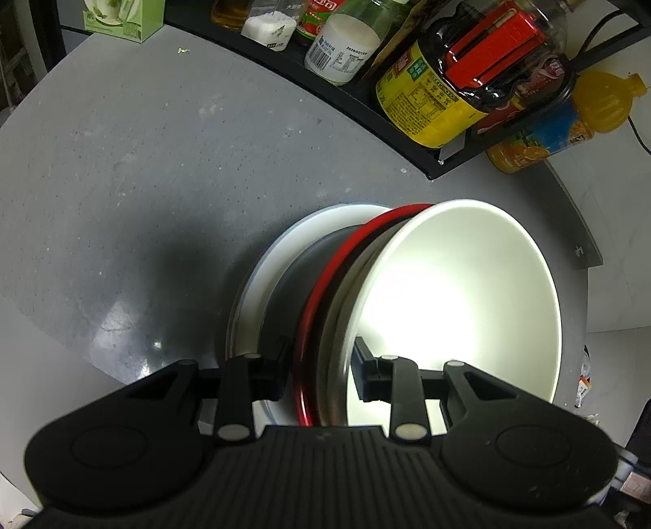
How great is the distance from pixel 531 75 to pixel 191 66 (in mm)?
304

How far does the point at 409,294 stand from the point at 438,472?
129 mm

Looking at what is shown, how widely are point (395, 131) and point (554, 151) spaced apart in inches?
9.93

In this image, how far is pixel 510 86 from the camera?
0.189 metres

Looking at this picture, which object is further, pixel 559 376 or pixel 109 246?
pixel 559 376

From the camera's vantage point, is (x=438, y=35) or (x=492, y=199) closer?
(x=438, y=35)

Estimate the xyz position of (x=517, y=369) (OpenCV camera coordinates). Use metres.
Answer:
(0.118, 0.061, 0.149)

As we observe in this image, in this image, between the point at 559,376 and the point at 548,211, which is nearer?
the point at 559,376

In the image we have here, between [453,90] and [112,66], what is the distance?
0.998 feet

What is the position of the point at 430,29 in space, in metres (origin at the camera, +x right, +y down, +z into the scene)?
(0.092, -0.208, 0.186)

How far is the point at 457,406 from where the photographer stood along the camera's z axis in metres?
0.071

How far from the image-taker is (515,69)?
17.3cm

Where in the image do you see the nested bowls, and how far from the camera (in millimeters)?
(467, 293), 170 millimeters

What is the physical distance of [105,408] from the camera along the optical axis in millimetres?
56

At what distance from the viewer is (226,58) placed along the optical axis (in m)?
0.227

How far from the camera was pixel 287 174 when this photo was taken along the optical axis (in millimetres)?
235

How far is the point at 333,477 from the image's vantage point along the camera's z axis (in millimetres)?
46

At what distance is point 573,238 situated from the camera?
496mm
